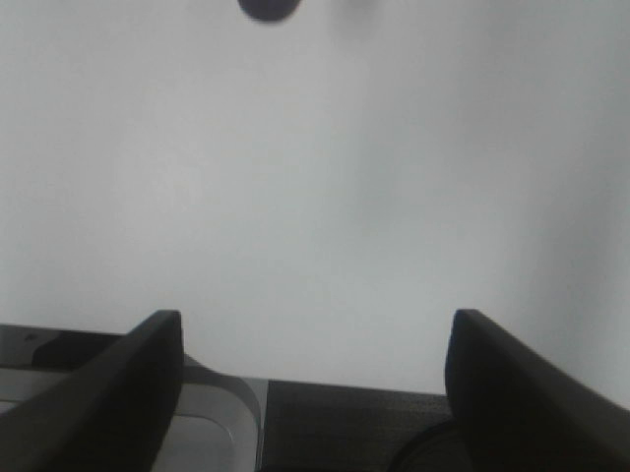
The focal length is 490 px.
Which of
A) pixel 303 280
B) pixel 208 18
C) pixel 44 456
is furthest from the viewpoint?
pixel 303 280

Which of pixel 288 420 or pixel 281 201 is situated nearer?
pixel 281 201

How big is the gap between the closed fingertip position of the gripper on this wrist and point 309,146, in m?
0.21

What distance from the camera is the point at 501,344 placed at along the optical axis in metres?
0.10

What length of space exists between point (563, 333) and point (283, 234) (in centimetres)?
20.0

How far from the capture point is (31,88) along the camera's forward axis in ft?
1.00

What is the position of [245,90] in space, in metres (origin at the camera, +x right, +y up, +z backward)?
(-0.043, 0.080, -0.306)

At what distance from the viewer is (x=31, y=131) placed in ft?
1.01

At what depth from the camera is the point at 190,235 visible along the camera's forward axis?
32.1 centimetres

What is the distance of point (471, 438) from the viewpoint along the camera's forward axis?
0.11 m

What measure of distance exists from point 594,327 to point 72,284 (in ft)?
1.14

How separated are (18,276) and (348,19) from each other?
268mm

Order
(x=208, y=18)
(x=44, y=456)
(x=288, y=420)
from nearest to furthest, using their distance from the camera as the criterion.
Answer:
(x=44, y=456), (x=208, y=18), (x=288, y=420)

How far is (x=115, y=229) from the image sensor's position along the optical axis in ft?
1.05

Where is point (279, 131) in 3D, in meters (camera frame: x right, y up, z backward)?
(-0.023, 0.055, -0.310)

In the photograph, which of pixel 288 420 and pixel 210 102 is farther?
pixel 288 420

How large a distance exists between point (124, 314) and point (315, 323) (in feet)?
0.42

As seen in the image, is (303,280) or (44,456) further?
(303,280)

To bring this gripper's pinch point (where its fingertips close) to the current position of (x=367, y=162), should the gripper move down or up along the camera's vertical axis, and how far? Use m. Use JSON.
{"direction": "up", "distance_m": 0.067}

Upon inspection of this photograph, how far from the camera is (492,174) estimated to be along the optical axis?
31.6 cm

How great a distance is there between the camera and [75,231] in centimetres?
32.0

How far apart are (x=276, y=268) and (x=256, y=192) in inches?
2.07

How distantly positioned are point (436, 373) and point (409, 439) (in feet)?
2.98

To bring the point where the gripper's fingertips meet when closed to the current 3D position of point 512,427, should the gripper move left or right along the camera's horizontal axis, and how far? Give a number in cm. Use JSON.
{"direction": "right", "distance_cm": 3.5}

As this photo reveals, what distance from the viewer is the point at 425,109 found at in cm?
30.9

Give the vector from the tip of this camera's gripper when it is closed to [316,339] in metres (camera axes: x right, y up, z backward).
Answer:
(0.001, -0.051, -0.214)

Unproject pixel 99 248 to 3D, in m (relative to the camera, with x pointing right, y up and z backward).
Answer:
(-0.140, -0.019, -0.322)
